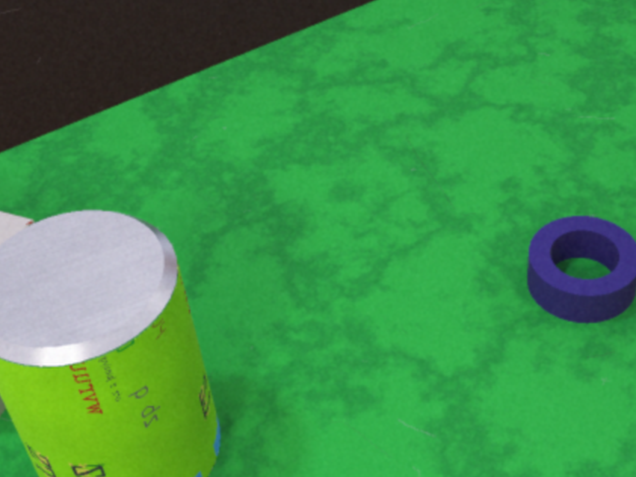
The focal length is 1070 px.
Q: Tell me which of the surface at (549, 172) and the can seen at (98, 364) is more distant from the lens. Return JSON.
A: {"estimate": "surface at (549, 172)"}
Q: How far is the surface at (17, 375) from where the picture was taken in cm? Return JSON.
A: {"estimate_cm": 37}
Q: Does the camera see the surface at (295, 86) from a shorter distance than the surface at (216, 310)? Return JSON.
A: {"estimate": false}
Q: Guess how far the surface at (236, 432) is from the lens. (in cm) Return JSON.
A: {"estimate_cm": 46}
Q: Give the depth of the surface at (556, 177) relative to the camera. (in cm) Return JSON.
A: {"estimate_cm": 56}
Q: Estimate the distance between the camera and the surface at (33, 273). (in cm) Return JSON.
A: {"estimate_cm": 39}
Q: Compute the norm of the vector from the can seen at (98, 364) to the surface at (295, 86). (in cm) Return JSON.
A: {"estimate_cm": 31}
